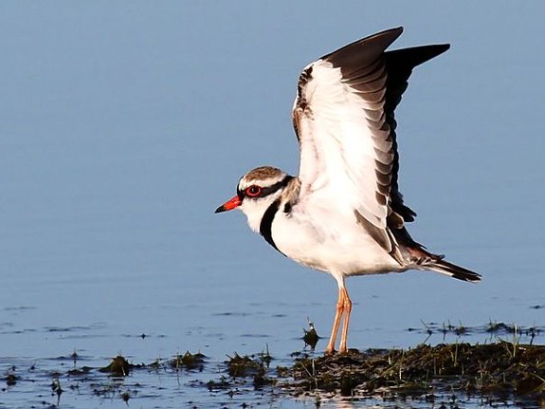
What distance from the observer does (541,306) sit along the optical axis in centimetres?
1309

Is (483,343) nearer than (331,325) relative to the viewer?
Yes

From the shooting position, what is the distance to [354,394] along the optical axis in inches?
398

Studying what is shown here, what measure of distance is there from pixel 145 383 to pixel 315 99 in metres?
2.14

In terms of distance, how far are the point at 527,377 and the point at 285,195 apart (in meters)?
2.67

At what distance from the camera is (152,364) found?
1135 cm

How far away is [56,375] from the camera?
11153 millimetres

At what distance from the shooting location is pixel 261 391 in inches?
411

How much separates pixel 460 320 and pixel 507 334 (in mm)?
745

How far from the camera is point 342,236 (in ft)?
38.6

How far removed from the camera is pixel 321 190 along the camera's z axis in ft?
38.6

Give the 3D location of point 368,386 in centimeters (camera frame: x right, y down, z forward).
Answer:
(57, 108, 1021)

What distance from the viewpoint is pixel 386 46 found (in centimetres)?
1097

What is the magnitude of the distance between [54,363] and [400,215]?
256 centimetres

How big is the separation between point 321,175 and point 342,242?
1.59 feet

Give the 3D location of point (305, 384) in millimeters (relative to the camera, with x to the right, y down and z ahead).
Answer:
(201, 1092, 10459)

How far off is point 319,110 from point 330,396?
2054 mm

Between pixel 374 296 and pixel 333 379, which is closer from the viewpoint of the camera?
pixel 333 379

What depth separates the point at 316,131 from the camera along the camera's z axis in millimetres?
11376

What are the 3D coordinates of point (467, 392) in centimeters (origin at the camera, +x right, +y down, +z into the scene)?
(113, 108, 999)
